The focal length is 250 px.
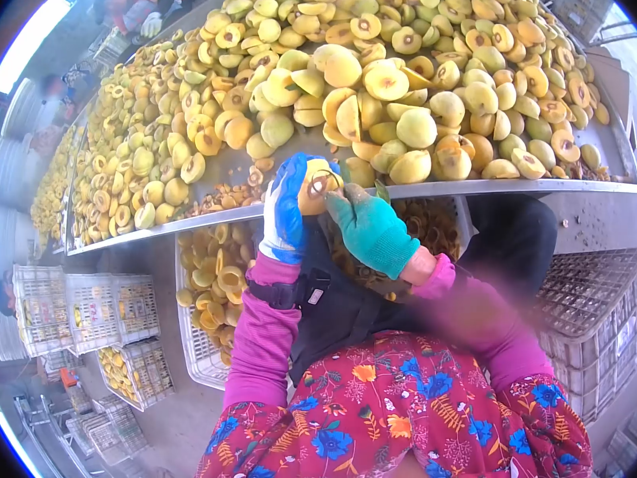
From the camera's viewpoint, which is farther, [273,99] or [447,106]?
[273,99]

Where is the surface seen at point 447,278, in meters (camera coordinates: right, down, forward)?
(0.137, 0.042, 0.232)

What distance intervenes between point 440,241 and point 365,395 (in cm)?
44.6

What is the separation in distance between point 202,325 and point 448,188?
0.73 metres

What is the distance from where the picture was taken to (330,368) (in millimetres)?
276

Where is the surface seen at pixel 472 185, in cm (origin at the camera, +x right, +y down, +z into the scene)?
(23.2, -8.3, 31.1)

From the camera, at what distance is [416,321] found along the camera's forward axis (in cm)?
38.8

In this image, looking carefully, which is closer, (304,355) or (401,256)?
(401,256)

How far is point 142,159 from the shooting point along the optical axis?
0.52 m

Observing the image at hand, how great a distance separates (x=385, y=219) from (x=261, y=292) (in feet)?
0.58

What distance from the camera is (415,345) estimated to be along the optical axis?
0.27m

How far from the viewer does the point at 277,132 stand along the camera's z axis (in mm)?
438

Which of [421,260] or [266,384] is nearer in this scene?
[421,260]

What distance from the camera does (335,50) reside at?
323 millimetres

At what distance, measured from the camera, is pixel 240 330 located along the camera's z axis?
1.002 feet

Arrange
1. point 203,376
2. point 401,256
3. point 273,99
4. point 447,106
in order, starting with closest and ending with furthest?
point 401,256 < point 447,106 < point 273,99 < point 203,376

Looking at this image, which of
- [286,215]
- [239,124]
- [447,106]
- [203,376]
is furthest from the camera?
[203,376]

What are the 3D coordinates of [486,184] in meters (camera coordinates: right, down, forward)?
(0.258, -0.087, 0.307)

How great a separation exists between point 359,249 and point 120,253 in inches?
63.09

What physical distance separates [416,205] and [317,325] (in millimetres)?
382

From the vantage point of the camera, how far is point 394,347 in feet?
0.91

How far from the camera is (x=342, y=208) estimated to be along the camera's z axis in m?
0.27

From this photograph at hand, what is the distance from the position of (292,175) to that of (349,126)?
151 mm
